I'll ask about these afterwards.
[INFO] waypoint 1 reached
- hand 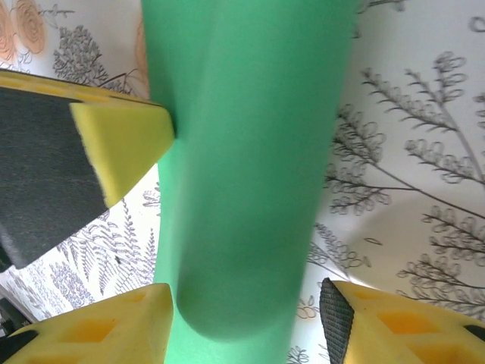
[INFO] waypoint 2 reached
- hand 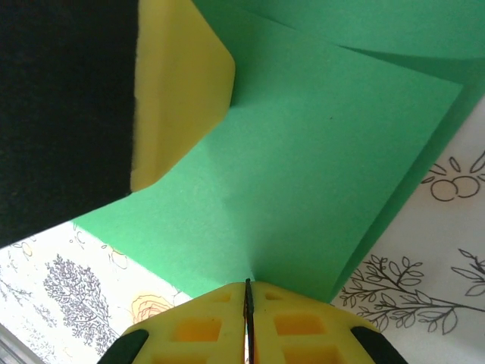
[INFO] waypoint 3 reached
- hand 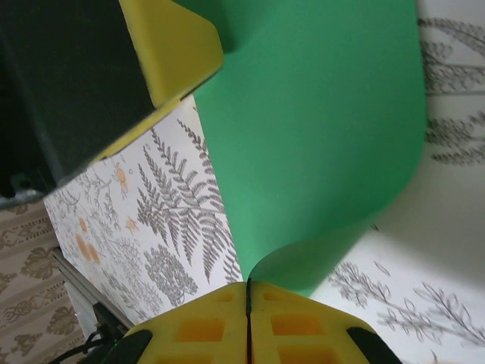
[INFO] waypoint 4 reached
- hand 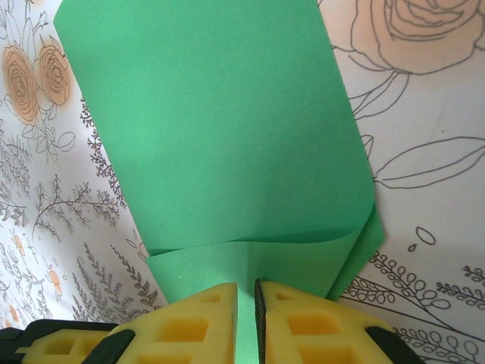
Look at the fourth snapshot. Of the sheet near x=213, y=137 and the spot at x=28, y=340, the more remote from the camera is the spot at x=28, y=340.
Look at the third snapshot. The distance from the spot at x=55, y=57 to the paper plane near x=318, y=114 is 7.8 centimetres.
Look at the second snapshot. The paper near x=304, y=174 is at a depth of 7.8 centimetres.
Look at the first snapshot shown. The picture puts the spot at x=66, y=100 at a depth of 7.7 centimetres.
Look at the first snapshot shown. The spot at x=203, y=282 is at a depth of 9.8 centimetres.
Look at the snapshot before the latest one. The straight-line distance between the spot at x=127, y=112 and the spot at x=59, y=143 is 2.0 centimetres.
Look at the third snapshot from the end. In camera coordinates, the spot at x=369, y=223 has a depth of 7.5 centimetres.
